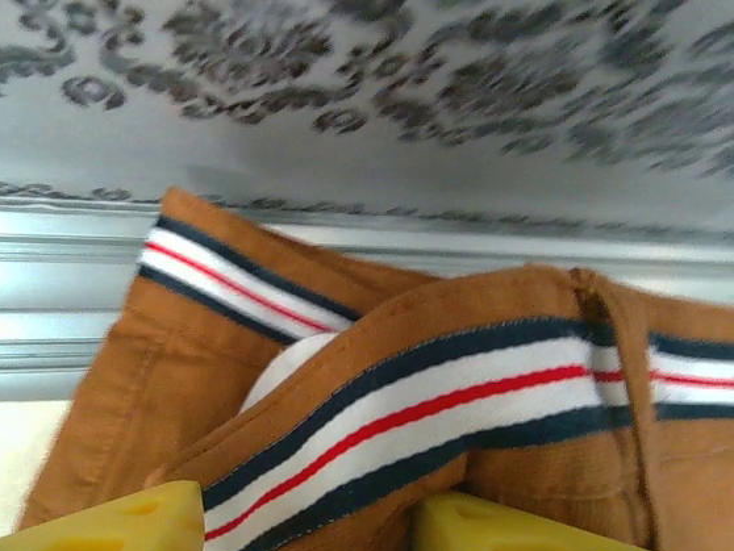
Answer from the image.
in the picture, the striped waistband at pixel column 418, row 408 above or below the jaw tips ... Above
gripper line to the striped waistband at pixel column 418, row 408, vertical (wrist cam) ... Up: 21 millimetres
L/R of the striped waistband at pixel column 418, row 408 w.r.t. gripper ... Right
